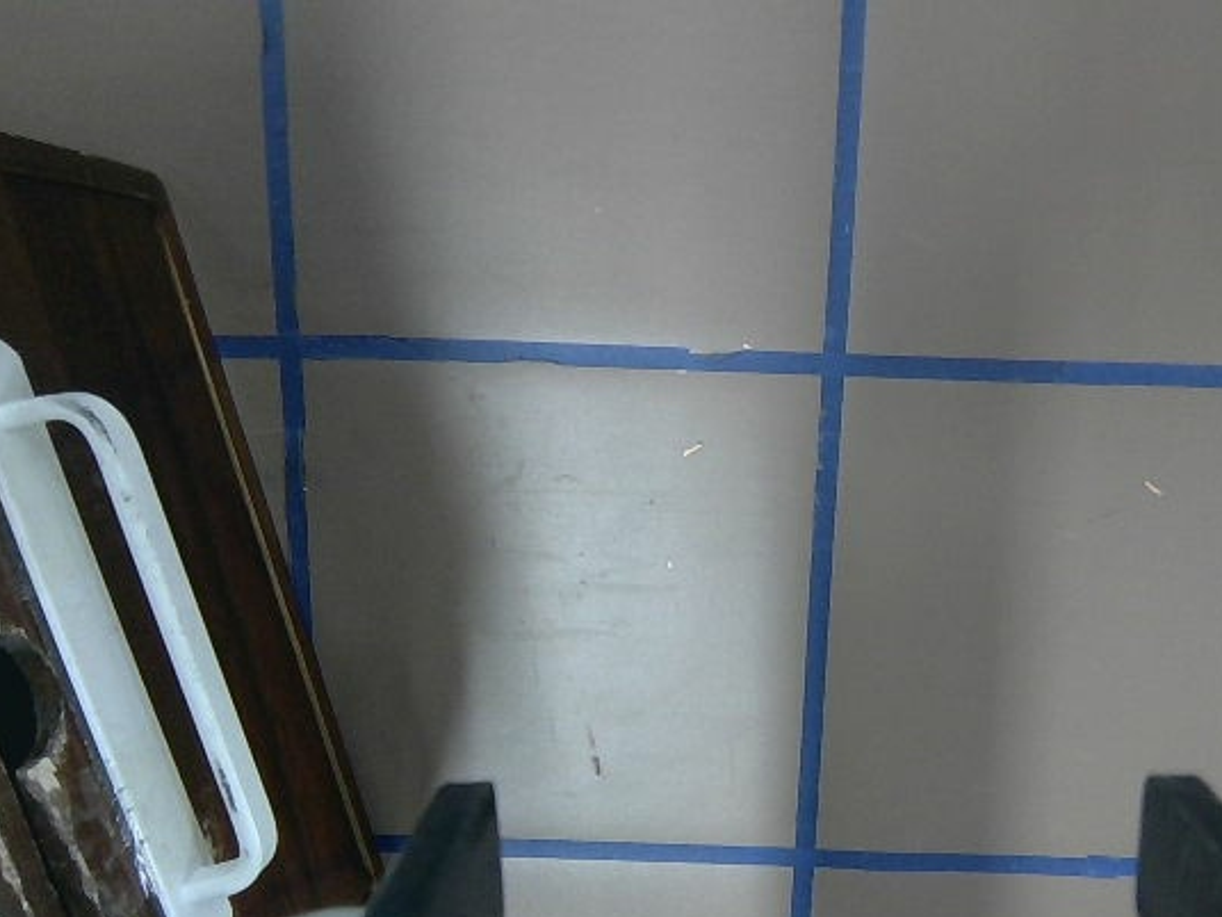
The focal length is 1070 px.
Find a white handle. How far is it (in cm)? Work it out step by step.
Pixel: (192, 888)
Opposite edges: (40, 399), (230, 895)
Apparent span = sqrt((230 - 40)**2 + (895 - 399)**2) = 531 px
True span ~ 16.0 cm
Depth = focal length * true span / apparent span = 1070 * 16.0 / 531 = 32.2 cm
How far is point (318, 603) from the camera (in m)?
0.484
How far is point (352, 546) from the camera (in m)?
0.478
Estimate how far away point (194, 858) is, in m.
0.345
